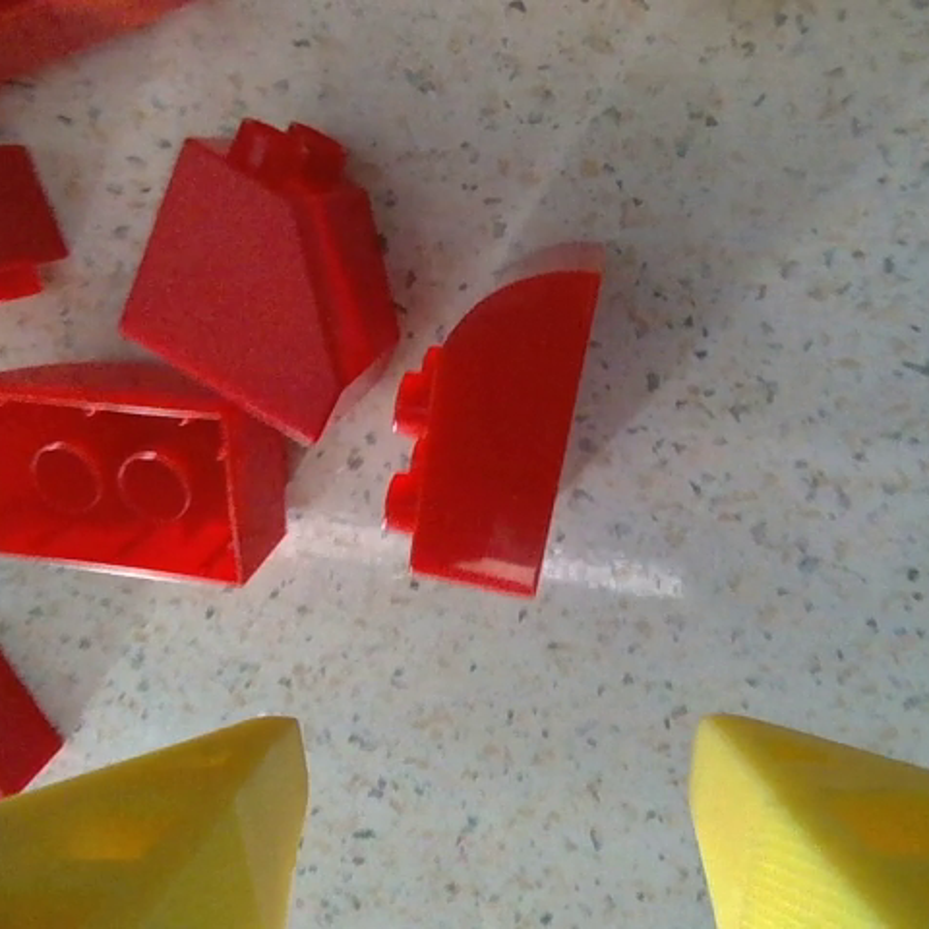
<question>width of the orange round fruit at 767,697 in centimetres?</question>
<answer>I can't answer that: there isn't an orange round fruit in the photo.</answer>
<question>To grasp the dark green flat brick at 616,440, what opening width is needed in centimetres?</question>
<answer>This image doesn't seem to have a dark green flat brick in it.</answer>
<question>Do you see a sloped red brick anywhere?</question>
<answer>yes</answer>
